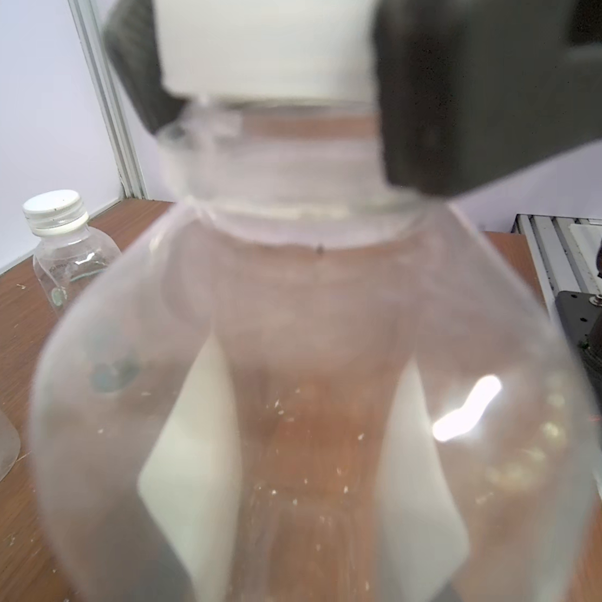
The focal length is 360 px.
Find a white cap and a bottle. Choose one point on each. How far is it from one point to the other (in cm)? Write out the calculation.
White cap: at (57, 214), depth ≈ 25.6 cm
Bottle: at (78, 250), depth ≈ 27.2 cm
Offset across the image ≈ 2.2 cm
Depth offset = 27.2 − 25.6 = 1.6 cm
Total distance = √(offset across the image² + depth offset²) = √(2.2² + 1.6²) = 2.7 cm
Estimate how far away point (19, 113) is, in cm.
51.1
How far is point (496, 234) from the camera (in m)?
0.512
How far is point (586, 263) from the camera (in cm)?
43.8
